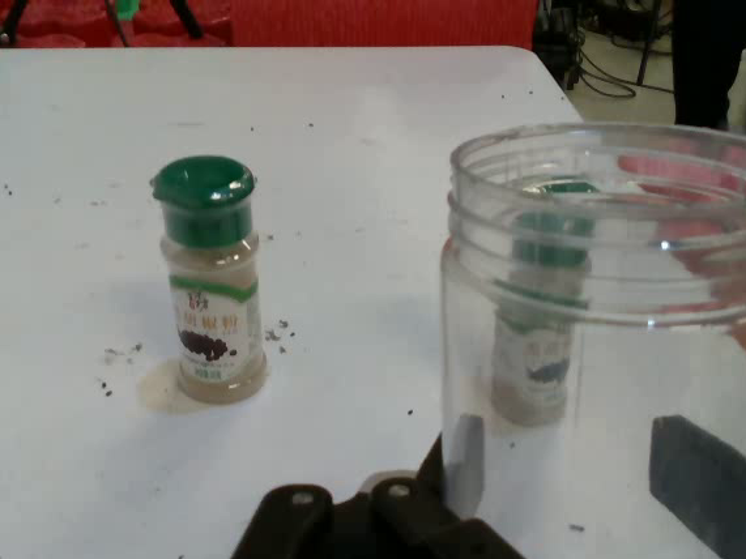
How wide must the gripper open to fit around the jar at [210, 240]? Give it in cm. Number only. 3.4
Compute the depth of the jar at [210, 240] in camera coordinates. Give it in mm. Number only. 302
